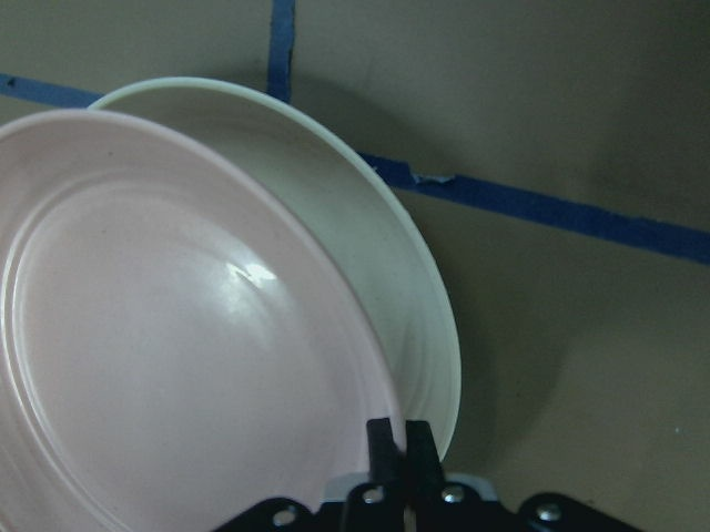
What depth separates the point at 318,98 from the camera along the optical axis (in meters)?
0.186

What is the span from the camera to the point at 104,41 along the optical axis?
8.38 inches

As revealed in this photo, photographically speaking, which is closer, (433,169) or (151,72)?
(433,169)

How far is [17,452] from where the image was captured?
225 millimetres

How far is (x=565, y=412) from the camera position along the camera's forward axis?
0.192m

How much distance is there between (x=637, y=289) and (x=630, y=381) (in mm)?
35

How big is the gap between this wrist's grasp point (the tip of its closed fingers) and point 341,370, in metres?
0.032

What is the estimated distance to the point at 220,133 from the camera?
19.0 cm

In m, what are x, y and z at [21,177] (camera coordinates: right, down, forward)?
(-0.113, -0.030, 0.172)

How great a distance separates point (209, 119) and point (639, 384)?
179 millimetres

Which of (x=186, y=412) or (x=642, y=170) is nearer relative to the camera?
(x=642, y=170)

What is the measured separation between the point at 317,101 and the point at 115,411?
0.481ft

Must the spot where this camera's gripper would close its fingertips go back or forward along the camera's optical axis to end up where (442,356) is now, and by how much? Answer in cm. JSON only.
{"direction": "forward", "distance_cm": 2.2}

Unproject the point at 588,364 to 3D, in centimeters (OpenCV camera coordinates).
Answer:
(8.2, 3.4, 18.2)

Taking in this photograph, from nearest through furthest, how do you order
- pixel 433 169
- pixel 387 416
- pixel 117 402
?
pixel 387 416
pixel 433 169
pixel 117 402

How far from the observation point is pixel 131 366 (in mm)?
198

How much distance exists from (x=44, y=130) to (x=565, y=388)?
0.632ft

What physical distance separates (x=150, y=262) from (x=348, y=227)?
0.071 meters

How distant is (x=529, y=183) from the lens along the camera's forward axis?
16.9 cm

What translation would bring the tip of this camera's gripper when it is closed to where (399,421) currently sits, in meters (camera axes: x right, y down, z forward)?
(0.000, -0.014, -0.013)

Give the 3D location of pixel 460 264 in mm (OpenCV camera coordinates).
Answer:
(37, -1, 187)

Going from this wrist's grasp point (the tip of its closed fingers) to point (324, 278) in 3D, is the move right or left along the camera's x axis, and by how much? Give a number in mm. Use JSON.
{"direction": "left", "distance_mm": 23}

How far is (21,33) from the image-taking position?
8.98 inches

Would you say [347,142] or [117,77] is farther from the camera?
[117,77]

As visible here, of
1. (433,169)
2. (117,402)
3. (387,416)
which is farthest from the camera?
(117,402)

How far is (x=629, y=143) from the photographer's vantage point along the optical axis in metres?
0.155

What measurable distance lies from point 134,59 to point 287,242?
11.6 centimetres
